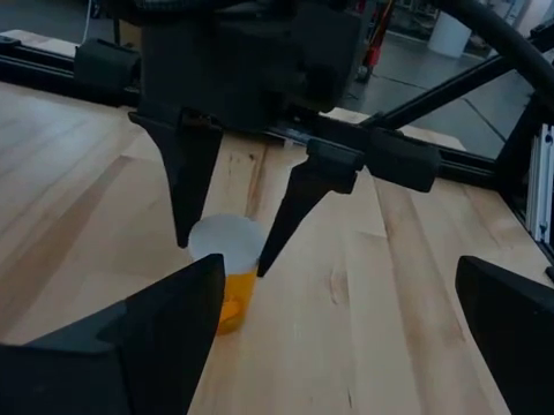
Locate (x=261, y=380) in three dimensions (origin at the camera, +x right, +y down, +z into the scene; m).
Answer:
(-0.009, 0.104, 0.223)

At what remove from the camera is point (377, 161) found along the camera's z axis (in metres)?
0.163

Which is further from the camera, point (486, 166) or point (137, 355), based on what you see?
point (486, 166)

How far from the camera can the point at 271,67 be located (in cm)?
12.2

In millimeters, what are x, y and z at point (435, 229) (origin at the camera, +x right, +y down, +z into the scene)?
(174, 25, 393)

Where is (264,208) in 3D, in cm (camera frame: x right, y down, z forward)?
(-1.1, 0.1, 36.9)

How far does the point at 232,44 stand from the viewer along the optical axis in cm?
12.2

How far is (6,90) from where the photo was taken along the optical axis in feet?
1.506

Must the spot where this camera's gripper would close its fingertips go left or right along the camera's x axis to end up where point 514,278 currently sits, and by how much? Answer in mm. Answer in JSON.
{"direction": "right", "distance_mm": 35}

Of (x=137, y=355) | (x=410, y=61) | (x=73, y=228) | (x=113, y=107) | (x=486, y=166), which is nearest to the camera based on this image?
(x=137, y=355)

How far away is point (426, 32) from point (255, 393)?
5.035 m

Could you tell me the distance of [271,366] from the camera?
232 millimetres

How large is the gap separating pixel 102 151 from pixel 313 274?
249 mm

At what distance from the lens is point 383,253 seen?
0.344 meters

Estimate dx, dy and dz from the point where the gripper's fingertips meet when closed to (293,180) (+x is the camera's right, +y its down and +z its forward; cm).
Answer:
(-1.3, -3.3, 7.4)

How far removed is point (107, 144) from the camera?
40.6cm

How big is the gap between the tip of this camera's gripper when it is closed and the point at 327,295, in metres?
0.187

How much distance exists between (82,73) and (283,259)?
19.1cm

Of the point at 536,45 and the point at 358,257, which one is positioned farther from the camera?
the point at 536,45

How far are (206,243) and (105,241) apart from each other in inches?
4.68

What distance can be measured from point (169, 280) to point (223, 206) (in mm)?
270

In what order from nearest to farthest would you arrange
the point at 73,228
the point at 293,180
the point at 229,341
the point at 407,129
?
1. the point at 293,180
2. the point at 229,341
3. the point at 73,228
4. the point at 407,129

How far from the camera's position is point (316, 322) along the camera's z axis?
26.5cm

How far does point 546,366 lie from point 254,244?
16.6 cm

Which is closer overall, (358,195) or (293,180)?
(293,180)

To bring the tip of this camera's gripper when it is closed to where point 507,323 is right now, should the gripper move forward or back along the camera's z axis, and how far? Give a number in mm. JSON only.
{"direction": "back", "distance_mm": 29}

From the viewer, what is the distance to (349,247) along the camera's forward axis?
34.1 cm
